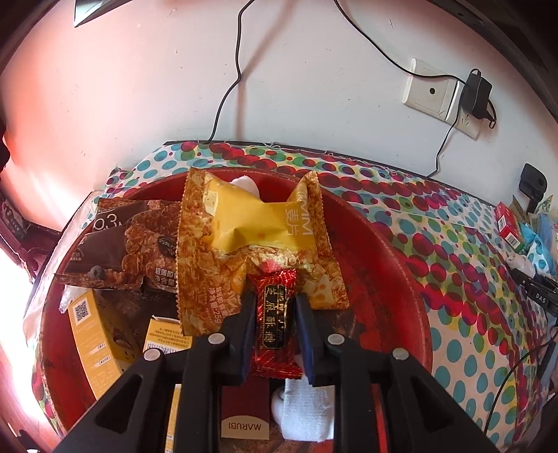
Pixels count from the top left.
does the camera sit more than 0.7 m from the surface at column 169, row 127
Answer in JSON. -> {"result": false}
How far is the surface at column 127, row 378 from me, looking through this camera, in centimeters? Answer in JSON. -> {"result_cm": 4.8}
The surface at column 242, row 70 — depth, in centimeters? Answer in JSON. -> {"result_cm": 24.9}
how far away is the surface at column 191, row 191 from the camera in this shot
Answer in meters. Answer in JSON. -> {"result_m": 0.144}
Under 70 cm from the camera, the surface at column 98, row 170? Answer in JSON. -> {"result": true}
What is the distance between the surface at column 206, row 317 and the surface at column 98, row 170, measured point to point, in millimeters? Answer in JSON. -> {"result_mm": 605}
